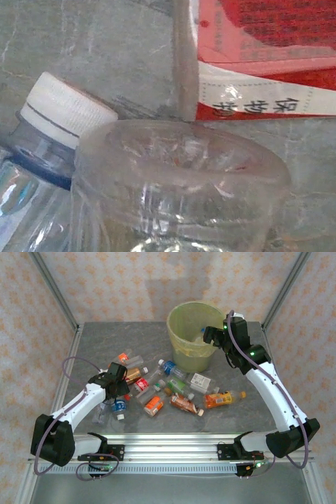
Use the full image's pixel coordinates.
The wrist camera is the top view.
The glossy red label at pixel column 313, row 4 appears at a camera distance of 10 centimetres.
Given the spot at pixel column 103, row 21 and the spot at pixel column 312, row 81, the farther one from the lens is the spot at pixel column 103, row 21.
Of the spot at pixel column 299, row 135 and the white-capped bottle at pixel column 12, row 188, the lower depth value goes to the white-capped bottle at pixel column 12, row 188.
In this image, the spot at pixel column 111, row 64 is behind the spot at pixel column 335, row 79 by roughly 6 centimetres.
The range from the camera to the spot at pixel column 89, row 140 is 12 centimetres.
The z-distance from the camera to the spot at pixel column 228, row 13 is 10 centimetres.
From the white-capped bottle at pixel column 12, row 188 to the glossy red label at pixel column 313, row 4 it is 10 centimetres.
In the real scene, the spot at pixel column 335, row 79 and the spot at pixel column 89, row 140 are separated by 8 centimetres, point to point.
